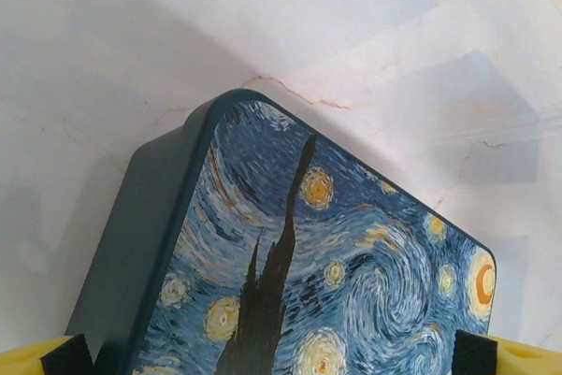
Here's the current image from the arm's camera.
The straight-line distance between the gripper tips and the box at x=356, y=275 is 4.5 cm.
